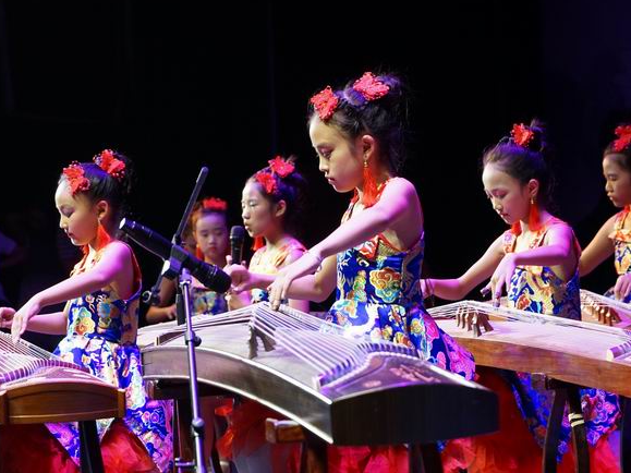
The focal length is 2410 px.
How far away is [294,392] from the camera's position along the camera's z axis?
14.5 ft

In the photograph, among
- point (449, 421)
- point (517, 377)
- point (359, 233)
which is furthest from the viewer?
point (517, 377)

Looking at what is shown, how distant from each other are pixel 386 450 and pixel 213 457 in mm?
5199

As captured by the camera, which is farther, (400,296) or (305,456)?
(400,296)

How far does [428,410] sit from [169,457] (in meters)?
3.92

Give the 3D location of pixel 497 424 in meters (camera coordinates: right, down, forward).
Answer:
(0.34, 0.35, 4.46)

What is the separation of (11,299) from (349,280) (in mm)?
8468

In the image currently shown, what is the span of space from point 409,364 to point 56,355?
326 cm

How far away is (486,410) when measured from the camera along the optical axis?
4.33 metres

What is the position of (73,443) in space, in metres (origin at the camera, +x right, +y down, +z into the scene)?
(-0.75, 0.64, 7.49)

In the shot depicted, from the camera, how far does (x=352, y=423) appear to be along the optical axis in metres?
4.10

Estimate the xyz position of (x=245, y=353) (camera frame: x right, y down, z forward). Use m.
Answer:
(-0.14, 0.24, 4.99)

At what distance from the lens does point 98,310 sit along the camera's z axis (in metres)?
8.11

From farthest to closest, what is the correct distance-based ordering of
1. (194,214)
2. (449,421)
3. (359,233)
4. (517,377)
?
(194,214) > (517,377) > (359,233) > (449,421)

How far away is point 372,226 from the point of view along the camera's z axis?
5.89 meters

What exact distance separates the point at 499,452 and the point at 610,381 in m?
2.21

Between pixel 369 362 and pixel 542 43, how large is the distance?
12833mm

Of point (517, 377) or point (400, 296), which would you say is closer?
point (400, 296)

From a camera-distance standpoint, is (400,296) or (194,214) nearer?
(400,296)

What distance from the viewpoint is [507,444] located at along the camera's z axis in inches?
334

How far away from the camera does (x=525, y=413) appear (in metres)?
8.46

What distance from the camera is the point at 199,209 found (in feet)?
45.2

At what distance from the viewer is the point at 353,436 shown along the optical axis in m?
4.10
